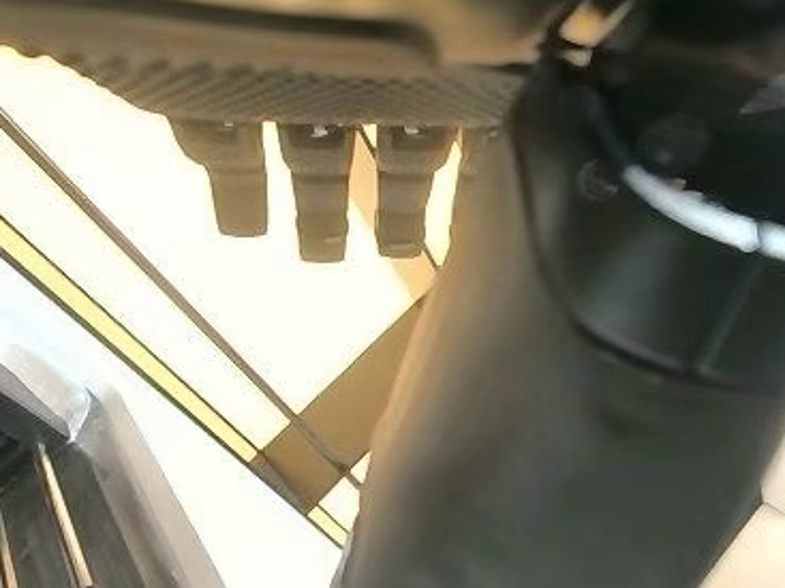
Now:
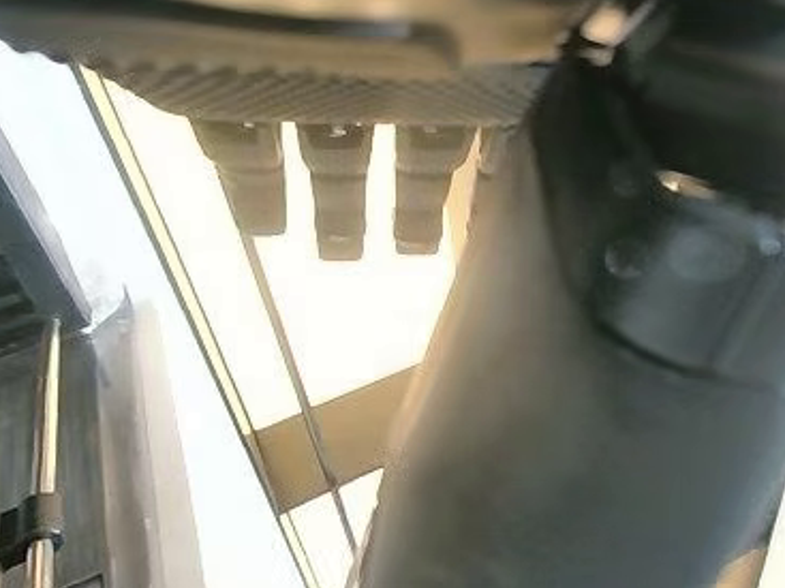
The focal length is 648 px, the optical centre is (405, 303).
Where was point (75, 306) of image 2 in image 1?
[51, 428]
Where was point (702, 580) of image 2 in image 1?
on the gripper
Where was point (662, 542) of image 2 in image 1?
on the gripper
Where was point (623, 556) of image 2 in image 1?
on the gripper
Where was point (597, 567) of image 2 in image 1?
on the gripper
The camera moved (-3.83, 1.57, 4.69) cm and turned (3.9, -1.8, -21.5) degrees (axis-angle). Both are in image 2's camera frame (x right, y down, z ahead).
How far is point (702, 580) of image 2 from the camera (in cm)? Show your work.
Same point in image 1: it moves with the camera, so can't triangulate
Estimated depth ~ 6.3 cm
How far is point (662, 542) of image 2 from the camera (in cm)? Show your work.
Same point in image 1: it moves with the camera, so can't triangulate
Estimated depth ~ 6.0 cm
